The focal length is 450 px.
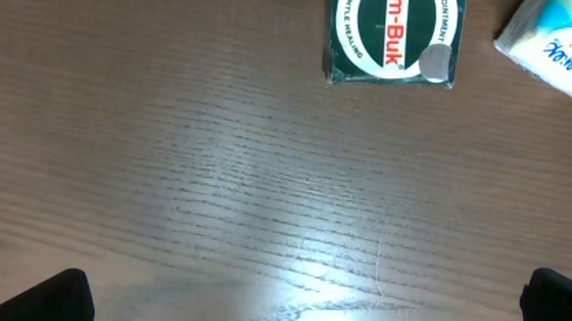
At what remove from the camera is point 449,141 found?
239 mm

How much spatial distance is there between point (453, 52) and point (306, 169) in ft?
0.323

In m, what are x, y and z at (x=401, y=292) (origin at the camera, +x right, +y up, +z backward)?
(0.070, -0.080, -0.271)

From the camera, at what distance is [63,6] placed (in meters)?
0.229

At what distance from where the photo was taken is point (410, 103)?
0.233m

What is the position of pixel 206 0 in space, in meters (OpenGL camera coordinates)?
(-0.040, 0.081, -0.223)

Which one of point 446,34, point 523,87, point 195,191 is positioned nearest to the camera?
point 446,34

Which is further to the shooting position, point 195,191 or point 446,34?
point 195,191

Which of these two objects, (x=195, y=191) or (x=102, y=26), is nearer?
(x=102, y=26)

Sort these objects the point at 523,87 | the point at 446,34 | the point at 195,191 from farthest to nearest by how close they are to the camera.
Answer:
the point at 195,191 → the point at 523,87 → the point at 446,34

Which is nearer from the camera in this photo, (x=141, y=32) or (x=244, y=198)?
(x=141, y=32)

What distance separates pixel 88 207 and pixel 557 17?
263 millimetres

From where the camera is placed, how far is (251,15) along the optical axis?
224 mm

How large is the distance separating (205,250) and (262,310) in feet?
0.174

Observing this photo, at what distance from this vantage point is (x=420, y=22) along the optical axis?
197 millimetres

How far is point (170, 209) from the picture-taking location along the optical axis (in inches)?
10.35

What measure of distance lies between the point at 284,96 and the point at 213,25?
0.170 ft

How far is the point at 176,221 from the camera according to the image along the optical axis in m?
0.265

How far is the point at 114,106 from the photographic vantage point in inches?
9.64

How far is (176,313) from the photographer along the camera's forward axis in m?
0.286

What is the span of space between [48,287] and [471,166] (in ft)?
0.704

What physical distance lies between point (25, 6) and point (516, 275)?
0.312 metres

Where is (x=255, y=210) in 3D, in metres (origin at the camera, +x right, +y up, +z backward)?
(-0.017, -0.029, -0.260)
